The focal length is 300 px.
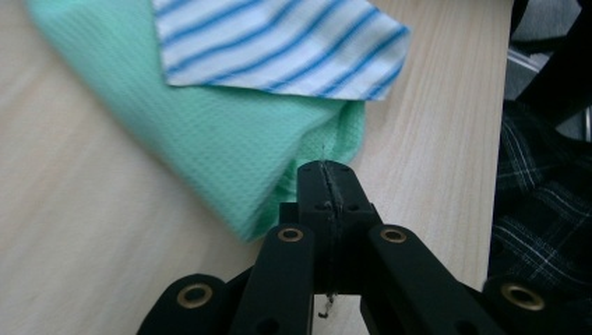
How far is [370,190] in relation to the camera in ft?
0.478

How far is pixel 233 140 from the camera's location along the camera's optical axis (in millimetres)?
129

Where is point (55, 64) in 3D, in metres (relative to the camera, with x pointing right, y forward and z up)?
(-0.111, 0.138, 0.047)

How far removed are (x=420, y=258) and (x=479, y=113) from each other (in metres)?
0.148

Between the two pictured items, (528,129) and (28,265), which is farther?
(528,129)

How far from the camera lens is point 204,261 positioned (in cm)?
12.1

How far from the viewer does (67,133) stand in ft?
0.422

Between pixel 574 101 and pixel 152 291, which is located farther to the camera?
pixel 574 101

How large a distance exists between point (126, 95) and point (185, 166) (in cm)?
4.2

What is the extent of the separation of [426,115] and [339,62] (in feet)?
0.185

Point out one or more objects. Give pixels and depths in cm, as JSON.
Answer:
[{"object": "striped cloth", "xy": [279, 42], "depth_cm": 15.8}]

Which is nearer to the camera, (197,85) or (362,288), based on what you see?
(362,288)

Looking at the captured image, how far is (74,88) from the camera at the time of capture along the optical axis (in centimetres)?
13.6

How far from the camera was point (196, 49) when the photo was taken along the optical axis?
0.468 ft

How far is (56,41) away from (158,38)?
1.71 inches

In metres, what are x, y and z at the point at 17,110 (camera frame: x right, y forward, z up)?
(-0.119, 0.128, 0.024)

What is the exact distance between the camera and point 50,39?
0.136 m

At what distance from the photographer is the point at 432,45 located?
7.39 inches
